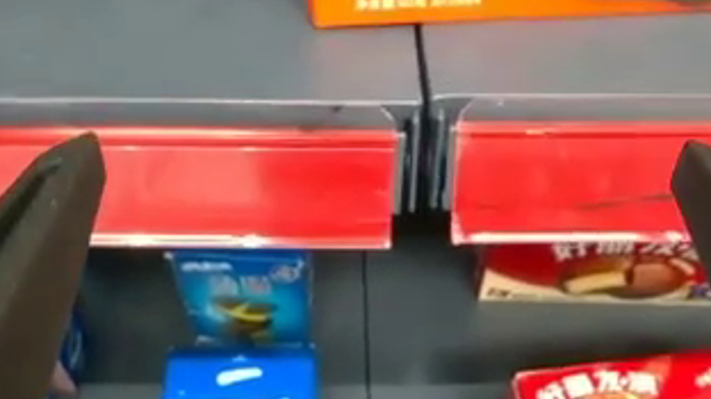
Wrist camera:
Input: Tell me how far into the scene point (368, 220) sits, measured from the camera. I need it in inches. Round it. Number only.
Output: 10
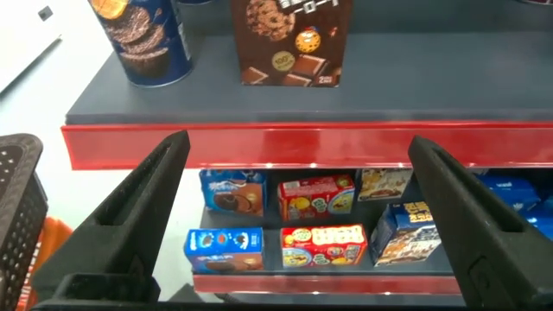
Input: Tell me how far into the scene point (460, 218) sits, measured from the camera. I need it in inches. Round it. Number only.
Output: 4
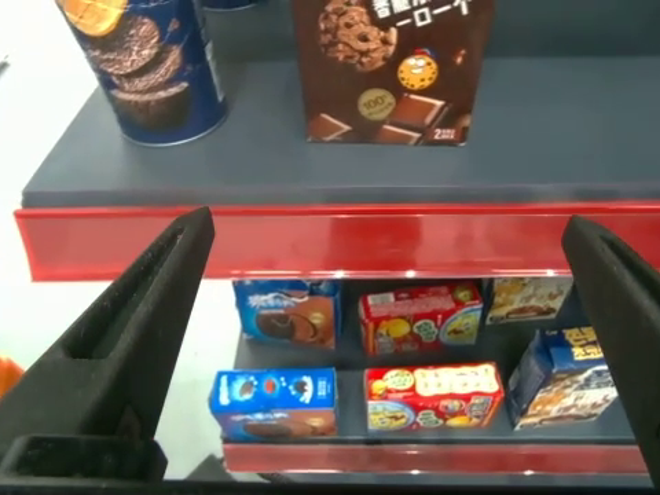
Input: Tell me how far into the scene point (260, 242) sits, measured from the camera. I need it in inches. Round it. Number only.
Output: 9
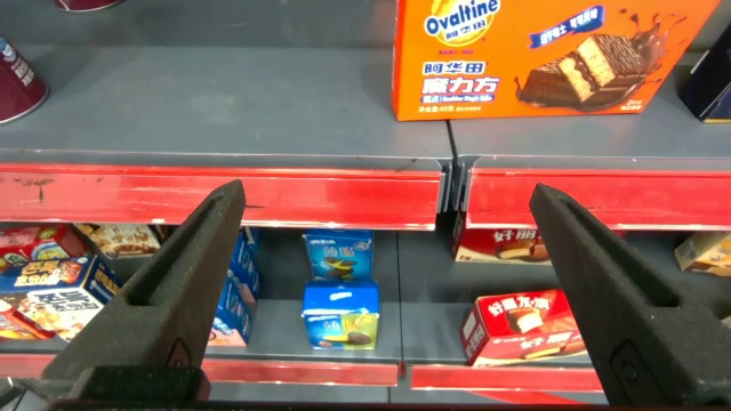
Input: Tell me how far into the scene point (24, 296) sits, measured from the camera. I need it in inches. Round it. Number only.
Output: 18
